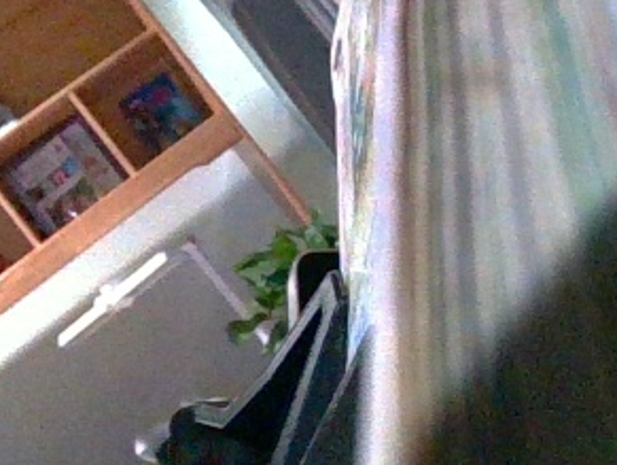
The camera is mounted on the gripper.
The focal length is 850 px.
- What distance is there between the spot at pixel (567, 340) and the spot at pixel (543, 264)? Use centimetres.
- approx. 0.9 centimetres
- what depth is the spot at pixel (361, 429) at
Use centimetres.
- approx. 8.0 centimetres
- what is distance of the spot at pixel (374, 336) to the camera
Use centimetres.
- approx. 9.8 centimetres
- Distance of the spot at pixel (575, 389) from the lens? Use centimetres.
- approx. 9.3 centimetres
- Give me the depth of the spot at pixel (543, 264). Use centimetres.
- approx. 9.8 centimetres
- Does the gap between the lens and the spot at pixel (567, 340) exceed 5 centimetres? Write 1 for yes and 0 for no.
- 1
